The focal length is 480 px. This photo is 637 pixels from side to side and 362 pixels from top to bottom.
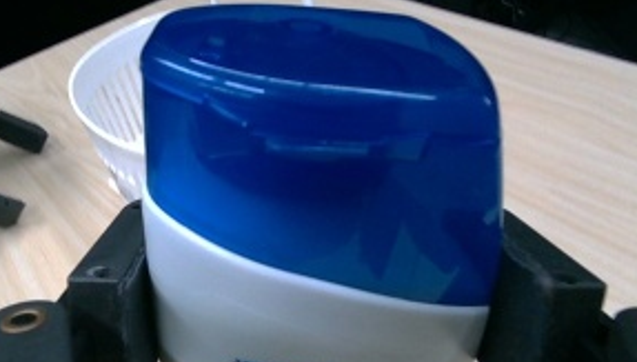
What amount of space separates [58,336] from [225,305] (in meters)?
0.022

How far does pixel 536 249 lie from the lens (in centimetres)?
8.0

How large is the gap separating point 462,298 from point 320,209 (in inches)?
1.11

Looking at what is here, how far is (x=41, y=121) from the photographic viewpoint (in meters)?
0.409

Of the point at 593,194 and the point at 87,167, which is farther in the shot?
the point at 87,167

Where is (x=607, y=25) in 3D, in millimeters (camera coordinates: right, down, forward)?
(820, -445, 1489)

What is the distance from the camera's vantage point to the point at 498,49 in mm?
452

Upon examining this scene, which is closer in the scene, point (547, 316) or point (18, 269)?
point (547, 316)

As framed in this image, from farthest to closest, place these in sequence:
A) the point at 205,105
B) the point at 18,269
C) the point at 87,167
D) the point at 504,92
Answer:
the point at 504,92 → the point at 87,167 → the point at 18,269 → the point at 205,105

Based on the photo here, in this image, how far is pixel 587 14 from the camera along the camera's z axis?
1596mm

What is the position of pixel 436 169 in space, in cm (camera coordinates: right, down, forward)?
(1.5, -0.1, 6.5)

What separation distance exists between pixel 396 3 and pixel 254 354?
0.520 metres

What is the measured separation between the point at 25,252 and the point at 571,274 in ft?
1.065

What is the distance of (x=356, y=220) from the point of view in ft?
0.209

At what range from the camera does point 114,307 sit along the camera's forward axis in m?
0.066

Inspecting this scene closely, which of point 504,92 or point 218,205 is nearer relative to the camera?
point 218,205

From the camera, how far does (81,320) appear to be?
0.217ft

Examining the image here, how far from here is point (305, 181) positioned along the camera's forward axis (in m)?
0.061

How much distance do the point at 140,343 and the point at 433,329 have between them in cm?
4.5

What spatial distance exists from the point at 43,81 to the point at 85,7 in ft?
1.581

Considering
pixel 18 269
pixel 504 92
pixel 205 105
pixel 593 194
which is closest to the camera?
pixel 205 105

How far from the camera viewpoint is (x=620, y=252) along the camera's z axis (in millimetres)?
288

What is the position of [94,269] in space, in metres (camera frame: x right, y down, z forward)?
(-0.034, 0.013, 0.069)
